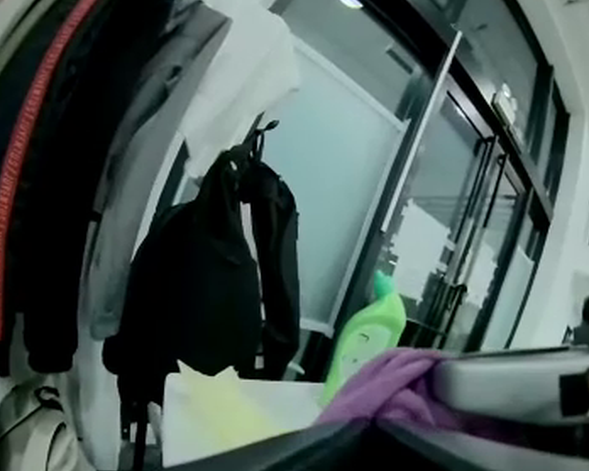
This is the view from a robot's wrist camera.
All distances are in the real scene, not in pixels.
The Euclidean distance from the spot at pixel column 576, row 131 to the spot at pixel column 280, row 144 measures 4.3 metres.
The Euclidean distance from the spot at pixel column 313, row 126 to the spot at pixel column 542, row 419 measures 1.3 metres.
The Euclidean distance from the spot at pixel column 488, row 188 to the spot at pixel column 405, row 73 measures 1.1 metres.
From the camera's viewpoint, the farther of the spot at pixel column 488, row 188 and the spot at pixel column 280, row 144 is the spot at pixel column 488, row 188.
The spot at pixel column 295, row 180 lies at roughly 1.2 metres from the camera.
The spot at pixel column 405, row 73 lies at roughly 1.4 metres from the camera.
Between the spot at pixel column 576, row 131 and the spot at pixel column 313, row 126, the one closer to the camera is the spot at pixel column 313, row 126.
